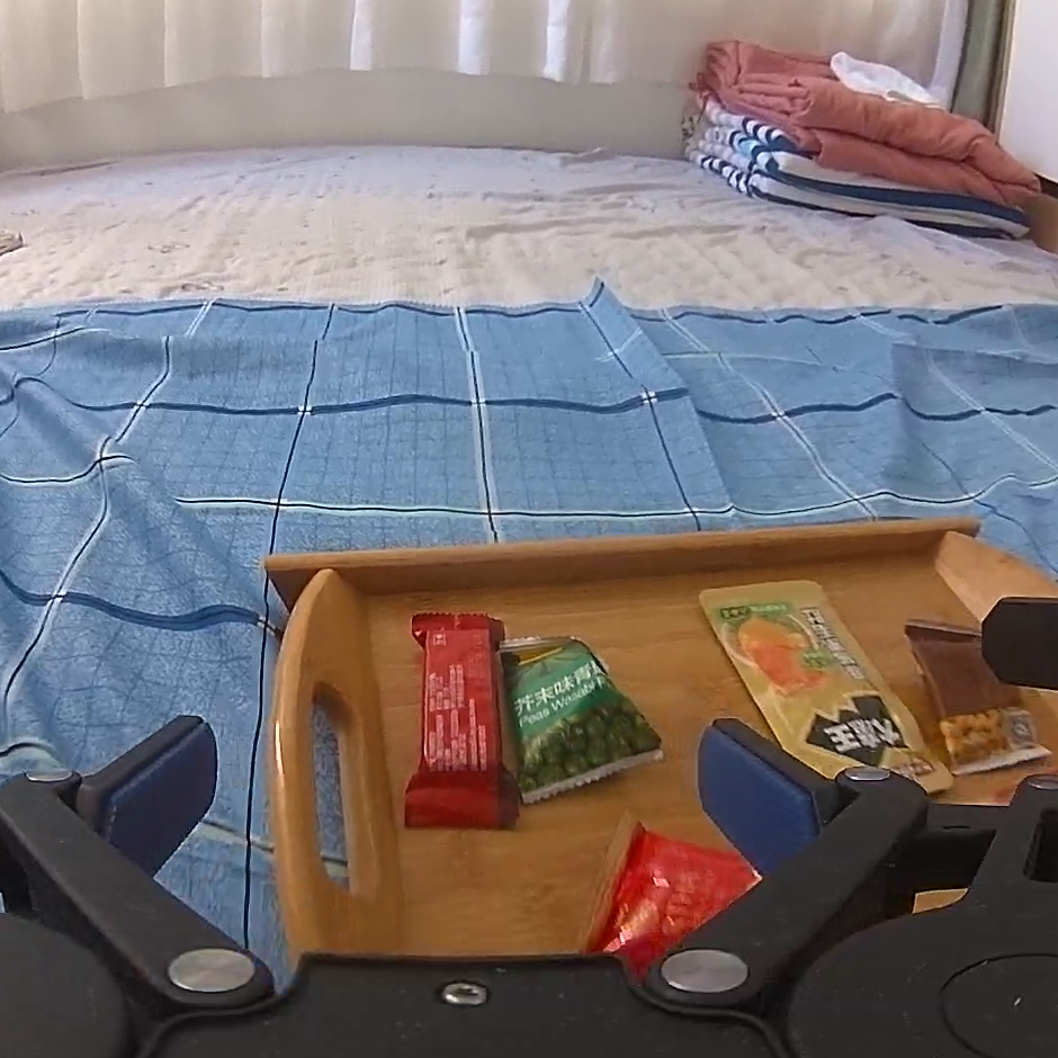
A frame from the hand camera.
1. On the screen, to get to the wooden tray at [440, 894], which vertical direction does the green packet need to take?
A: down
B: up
A
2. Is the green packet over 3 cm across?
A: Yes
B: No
A
